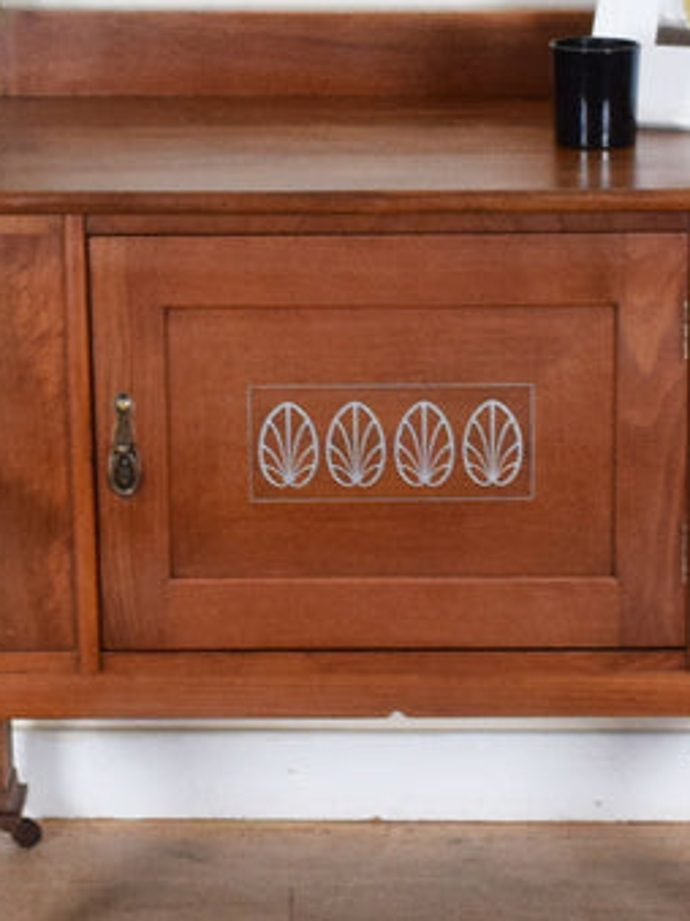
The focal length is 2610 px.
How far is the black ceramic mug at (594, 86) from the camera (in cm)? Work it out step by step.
Endpoints: (594, 36), (594, 151)
Physical size ≈ 10.8 cm
Size in pixels = 151 − 36 = 115 px
Depth = focal length × physical size / size in pixels = 2610 × 10.8 / 115 = 245.1 cm
